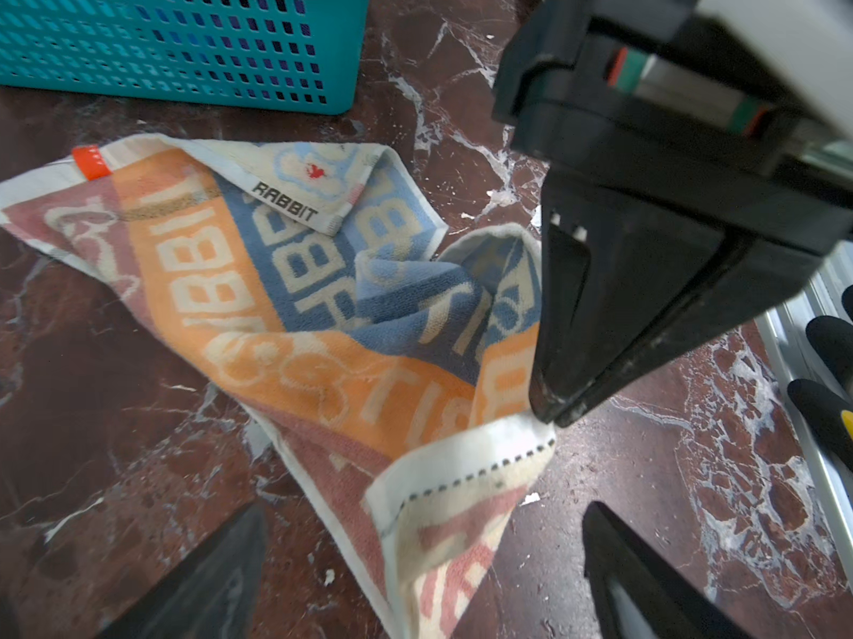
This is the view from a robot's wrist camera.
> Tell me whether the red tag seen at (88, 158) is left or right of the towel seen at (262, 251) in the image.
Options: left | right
left
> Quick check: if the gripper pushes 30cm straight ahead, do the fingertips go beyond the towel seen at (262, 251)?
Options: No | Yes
Yes
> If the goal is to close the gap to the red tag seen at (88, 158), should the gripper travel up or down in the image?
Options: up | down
up
